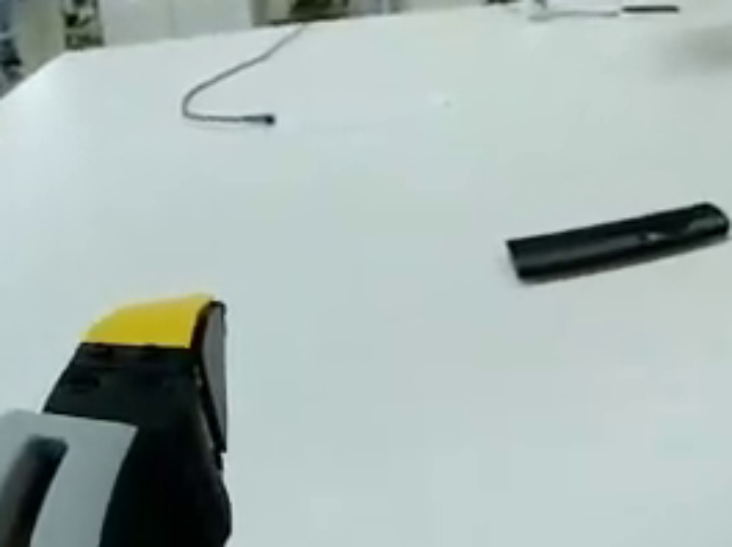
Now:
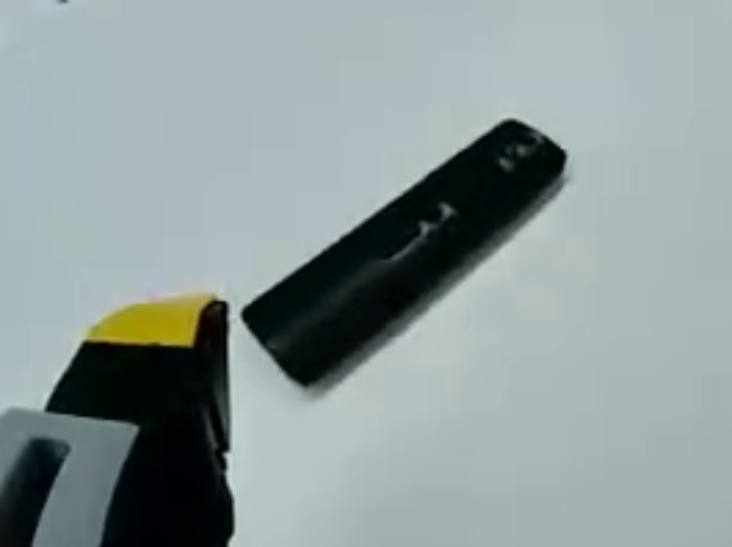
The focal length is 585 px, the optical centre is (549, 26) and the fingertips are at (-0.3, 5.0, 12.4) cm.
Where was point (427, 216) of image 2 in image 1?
[636, 232]
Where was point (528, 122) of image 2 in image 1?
[717, 207]
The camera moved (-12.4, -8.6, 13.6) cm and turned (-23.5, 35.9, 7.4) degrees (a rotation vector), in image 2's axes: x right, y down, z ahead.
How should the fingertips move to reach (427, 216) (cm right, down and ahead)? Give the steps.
In image 1: (636, 232)
Lens distortion: small
With the camera's turn undone = (636, 232) rotated by (23.5, -35.9, -7.4) degrees = (259, -3)
Shift in y = -3 - 216 = -219 px
Pixels from centre = -3 - 26 = -29 px
Depth = (focal length * move down - pixels from centre * move ahead) / shift = (585 * (-8.6) - (-29) * 13.6) / (-219) = (-5031 - (-394.4)) / (-219) = -4636.6 / (-219) = 21.2 cm
Right of the camera ≈ -4.7 cm
Down from the camera ≈ 7.3 cm
Offset = (right, down, depth) - fingertips = (-4.7, 7.3, 21.2) - (-0.3, 5.0, 12.4) = (-4.4, 2.3, 8.8) cm
Would closing now pinch that exact spot? no
